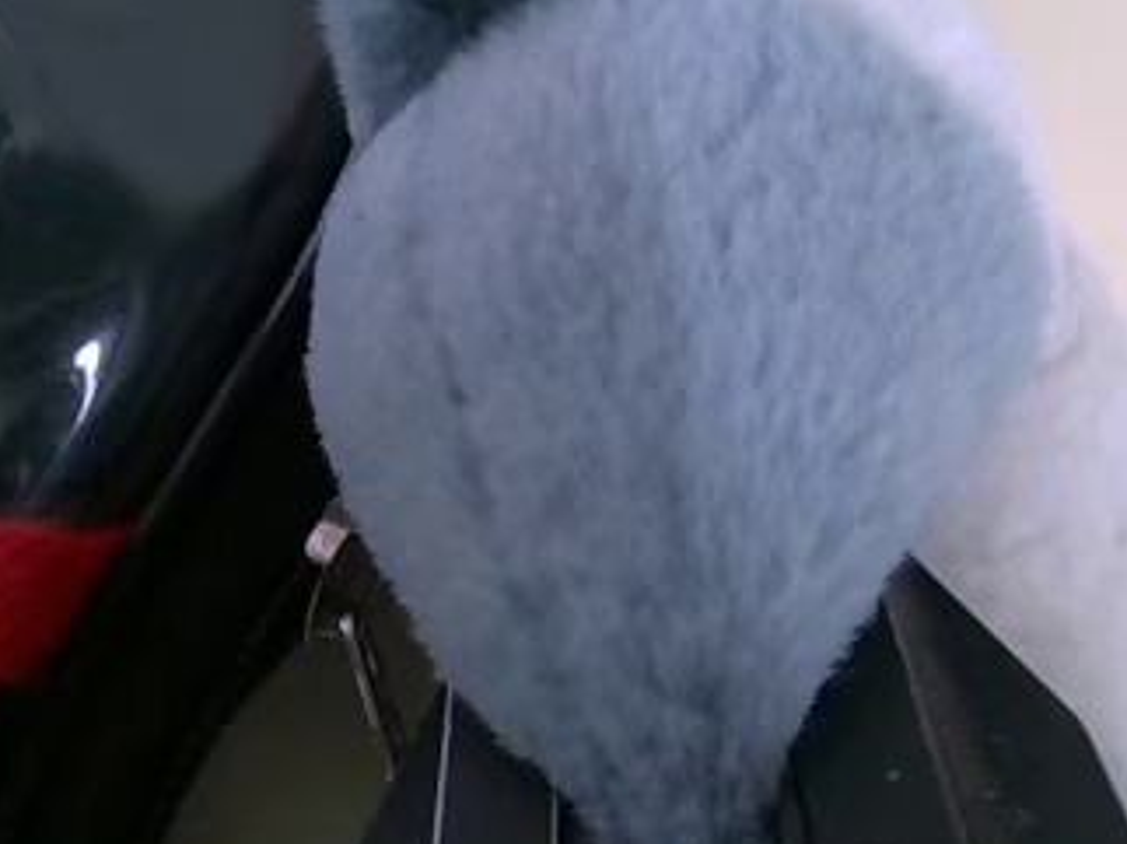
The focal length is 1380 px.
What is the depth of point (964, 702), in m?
0.06
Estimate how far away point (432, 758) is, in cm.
6.8
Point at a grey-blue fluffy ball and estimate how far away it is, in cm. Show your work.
Position in the image: (684, 376)
Endpoints: (369, 545), (1050, 208)
Size in pixels = √((1050 - 369)² + (545 - 208)²) = 760 px
True size ≈ 3.8 cm
Distance = focal length · true size / size in pixels = 1380 · 3.8 / 760 = 6.9 cm
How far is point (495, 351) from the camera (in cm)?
6.5
